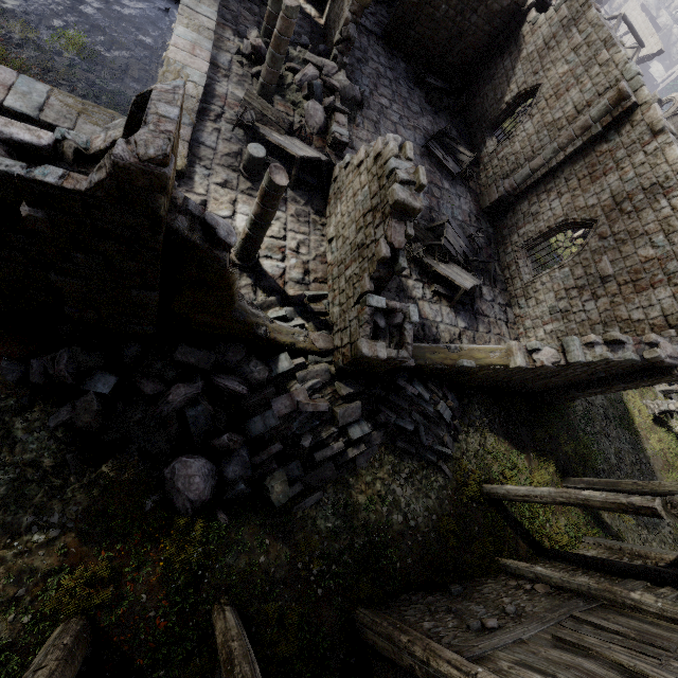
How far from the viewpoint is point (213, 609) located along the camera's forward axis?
248 inches

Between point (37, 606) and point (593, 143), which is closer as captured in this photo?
point (37, 606)

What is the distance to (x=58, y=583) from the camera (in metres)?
5.57

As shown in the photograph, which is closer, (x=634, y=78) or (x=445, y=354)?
(x=445, y=354)

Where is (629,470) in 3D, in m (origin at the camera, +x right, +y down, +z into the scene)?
(13.52, 6.13, 15.77)

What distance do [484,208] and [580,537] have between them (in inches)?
583

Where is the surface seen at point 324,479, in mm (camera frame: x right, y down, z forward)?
(-354, 3471, 8383)

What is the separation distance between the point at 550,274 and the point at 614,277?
94.0 inches

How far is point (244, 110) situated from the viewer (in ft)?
35.9

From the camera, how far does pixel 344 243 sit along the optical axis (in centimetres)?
1038

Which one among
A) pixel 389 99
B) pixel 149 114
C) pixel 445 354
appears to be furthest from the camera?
pixel 389 99

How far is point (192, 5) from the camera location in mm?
12492

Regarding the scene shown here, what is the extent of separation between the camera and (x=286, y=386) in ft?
27.2

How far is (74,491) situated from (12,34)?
12341 mm

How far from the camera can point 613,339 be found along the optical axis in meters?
9.93

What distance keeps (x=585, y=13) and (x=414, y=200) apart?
1560 cm

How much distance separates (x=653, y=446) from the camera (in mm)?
17281

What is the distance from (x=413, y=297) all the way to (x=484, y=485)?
6.87 m

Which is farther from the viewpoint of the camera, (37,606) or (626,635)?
(626,635)

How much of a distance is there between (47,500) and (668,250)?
17568 millimetres

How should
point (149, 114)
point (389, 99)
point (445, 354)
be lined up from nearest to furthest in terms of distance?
point (149, 114) < point (445, 354) < point (389, 99)

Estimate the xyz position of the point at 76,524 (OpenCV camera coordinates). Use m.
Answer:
(-4.62, 3.28, 5.97)

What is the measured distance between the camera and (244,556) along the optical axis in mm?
6973
